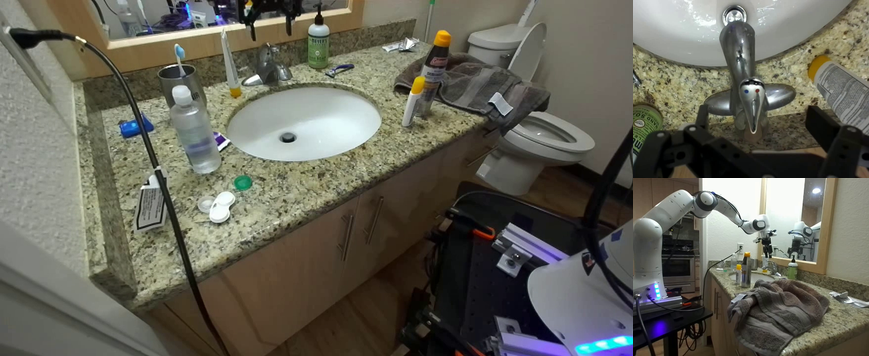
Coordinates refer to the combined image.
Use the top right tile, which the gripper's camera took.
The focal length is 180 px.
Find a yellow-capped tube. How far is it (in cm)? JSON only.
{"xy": [850, 96], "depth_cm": 19.7}
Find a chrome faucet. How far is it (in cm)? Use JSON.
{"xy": [739, 49], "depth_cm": 20.1}
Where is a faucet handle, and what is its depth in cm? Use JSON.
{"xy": [752, 103], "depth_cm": 17.7}
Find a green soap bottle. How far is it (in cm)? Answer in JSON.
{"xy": [634, 131], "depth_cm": 27.5}
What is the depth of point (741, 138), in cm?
29.6
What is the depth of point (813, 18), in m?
0.253
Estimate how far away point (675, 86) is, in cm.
31.3
